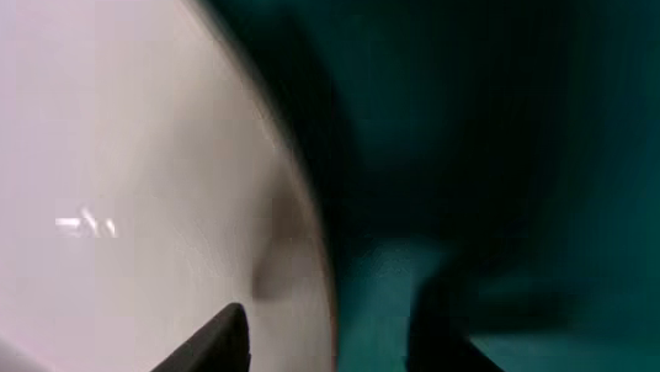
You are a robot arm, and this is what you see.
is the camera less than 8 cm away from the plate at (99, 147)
nope
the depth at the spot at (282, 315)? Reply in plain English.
That's 10.6 cm.
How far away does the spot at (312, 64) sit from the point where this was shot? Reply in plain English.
About 8.1 cm.
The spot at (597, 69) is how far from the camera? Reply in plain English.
6.7 cm.
